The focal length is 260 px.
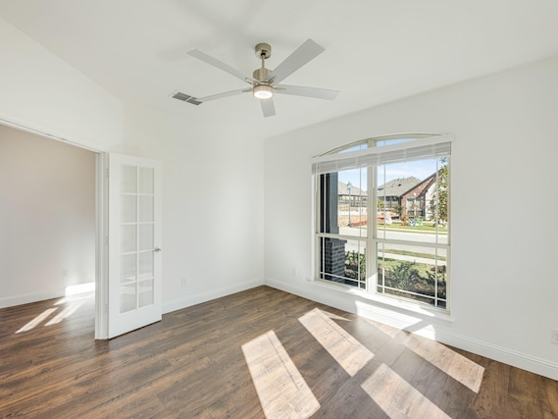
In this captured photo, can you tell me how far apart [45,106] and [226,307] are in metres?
3.11

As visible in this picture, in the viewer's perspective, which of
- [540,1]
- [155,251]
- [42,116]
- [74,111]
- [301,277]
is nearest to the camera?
[540,1]

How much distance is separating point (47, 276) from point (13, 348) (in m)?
1.67

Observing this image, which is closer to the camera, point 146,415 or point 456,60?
point 146,415

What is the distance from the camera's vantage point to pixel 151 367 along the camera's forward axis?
238 cm

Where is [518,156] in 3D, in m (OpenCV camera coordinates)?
(2.24, -0.50, 2.53)

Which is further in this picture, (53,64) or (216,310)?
(216,310)

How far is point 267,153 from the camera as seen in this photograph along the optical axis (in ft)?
16.1

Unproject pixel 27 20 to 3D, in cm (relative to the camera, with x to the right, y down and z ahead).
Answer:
(-175, -132, 175)

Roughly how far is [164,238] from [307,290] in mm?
2352

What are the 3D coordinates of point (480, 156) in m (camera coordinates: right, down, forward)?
(2.04, -0.54, 2.73)

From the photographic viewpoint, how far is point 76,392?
2.04 meters

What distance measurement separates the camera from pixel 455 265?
2882mm

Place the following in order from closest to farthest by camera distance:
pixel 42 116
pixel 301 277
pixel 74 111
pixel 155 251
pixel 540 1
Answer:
pixel 540 1 → pixel 42 116 → pixel 74 111 → pixel 155 251 → pixel 301 277

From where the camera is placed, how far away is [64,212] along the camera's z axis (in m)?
4.16

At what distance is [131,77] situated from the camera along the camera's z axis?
2.56 metres

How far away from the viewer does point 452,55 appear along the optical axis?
7.51 feet

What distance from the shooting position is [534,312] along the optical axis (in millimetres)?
2458

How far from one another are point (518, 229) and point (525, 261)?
11.9 inches

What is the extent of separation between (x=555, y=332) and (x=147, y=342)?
391 cm

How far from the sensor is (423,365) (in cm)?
251

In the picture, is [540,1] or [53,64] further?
[53,64]

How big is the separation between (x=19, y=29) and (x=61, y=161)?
2.89 metres
